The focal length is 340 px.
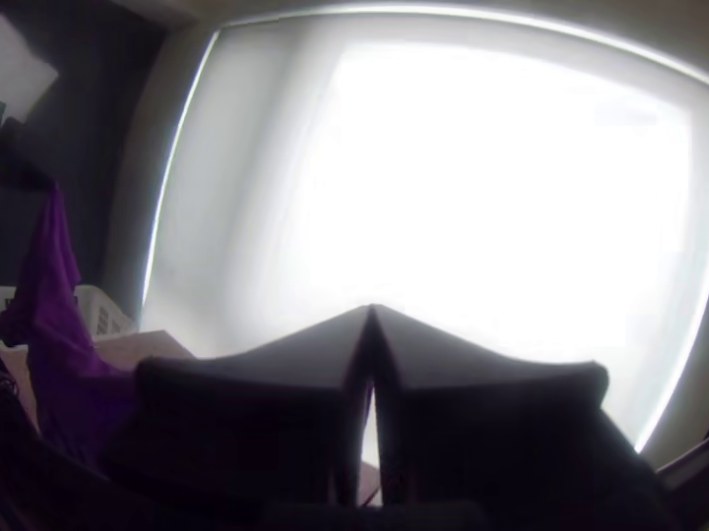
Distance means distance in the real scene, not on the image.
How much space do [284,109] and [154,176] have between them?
0.784 m

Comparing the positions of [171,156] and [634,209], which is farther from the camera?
[171,156]

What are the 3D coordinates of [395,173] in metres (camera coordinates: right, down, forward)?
(0.103, -0.233, 0.831)

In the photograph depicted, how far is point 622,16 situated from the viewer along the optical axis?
499 millimetres

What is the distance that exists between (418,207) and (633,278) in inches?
22.41

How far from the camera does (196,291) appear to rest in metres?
1.164

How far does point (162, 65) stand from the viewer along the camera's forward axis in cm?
135.7

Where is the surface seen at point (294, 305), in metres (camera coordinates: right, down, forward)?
(-0.173, 0.118, 0.972)

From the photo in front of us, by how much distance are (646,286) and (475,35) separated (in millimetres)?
787

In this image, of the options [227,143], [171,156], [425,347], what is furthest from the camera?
[171,156]

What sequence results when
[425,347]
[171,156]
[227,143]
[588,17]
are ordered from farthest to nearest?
1. [171,156]
2. [227,143]
3. [588,17]
4. [425,347]

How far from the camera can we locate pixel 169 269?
1248 millimetres

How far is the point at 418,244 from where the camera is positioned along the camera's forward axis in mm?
814

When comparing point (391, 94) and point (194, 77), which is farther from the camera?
point (194, 77)

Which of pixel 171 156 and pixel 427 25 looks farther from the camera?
pixel 171 156

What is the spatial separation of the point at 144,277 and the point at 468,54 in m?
1.555

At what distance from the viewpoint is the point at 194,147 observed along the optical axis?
1.179 m

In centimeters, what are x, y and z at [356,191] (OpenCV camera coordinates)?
(0.6, -19.5, 87.7)

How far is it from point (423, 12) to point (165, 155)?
1.193m

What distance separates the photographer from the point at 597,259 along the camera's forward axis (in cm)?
62.9

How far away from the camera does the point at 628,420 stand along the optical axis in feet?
1.920

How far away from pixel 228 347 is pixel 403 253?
0.694 m

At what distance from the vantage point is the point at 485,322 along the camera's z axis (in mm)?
750
